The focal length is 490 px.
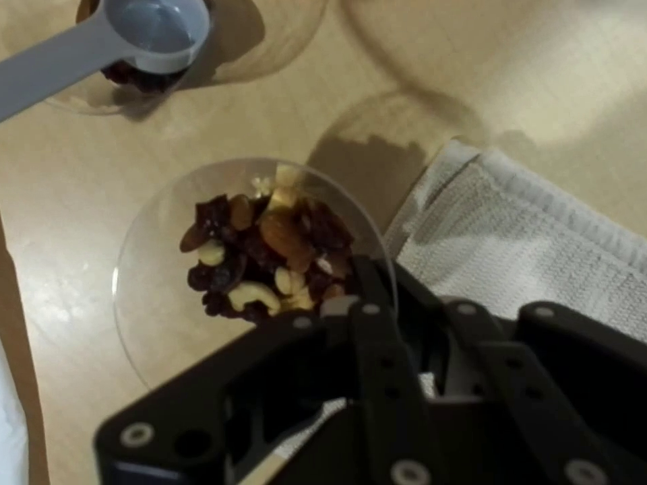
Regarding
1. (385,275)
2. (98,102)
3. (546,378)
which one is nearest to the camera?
(546,378)

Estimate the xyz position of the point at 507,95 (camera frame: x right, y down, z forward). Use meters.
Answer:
(0.089, -0.071, 0.247)

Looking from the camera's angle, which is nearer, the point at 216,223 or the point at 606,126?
the point at 216,223

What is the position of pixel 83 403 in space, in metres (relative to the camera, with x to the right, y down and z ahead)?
(-0.129, 0.087, 0.258)

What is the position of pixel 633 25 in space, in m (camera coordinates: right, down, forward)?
(0.146, -0.103, 0.244)

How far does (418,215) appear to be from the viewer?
0.816ft

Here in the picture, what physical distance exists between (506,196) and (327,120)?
3.68 inches

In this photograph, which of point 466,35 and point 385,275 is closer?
point 385,275

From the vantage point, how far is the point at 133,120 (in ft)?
0.785

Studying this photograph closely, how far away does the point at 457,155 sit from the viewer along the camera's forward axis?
24.5 cm

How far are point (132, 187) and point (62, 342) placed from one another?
91 millimetres

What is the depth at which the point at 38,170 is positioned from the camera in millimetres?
240

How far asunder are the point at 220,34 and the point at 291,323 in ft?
0.566

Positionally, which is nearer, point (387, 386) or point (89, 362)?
point (387, 386)

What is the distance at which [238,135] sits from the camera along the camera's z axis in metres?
0.243

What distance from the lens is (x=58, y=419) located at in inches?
10.17

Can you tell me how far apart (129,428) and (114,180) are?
0.185 metres

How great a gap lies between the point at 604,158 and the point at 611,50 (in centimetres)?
5.1

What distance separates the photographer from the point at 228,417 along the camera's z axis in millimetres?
94

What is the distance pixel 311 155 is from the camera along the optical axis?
0.807 ft

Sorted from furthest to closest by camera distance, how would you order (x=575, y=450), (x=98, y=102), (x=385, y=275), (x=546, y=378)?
(x=98, y=102)
(x=385, y=275)
(x=546, y=378)
(x=575, y=450)

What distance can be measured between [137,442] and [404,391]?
1.87 inches

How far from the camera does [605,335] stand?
0.393ft
